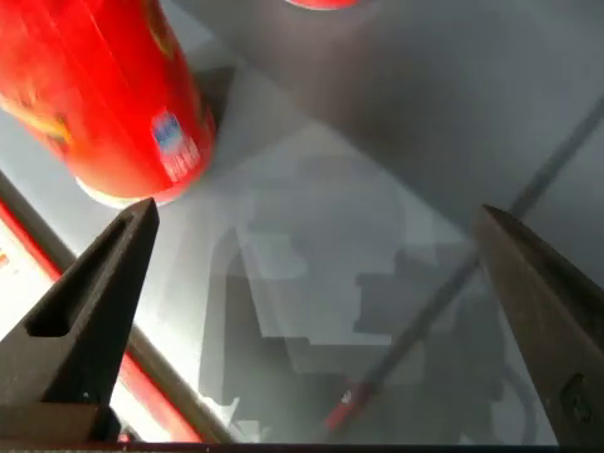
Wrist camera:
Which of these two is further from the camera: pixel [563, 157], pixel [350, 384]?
pixel [563, 157]
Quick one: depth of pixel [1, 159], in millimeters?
193
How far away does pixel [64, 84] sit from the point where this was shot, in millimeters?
108
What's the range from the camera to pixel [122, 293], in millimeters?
96
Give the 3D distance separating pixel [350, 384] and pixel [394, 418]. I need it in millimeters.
21
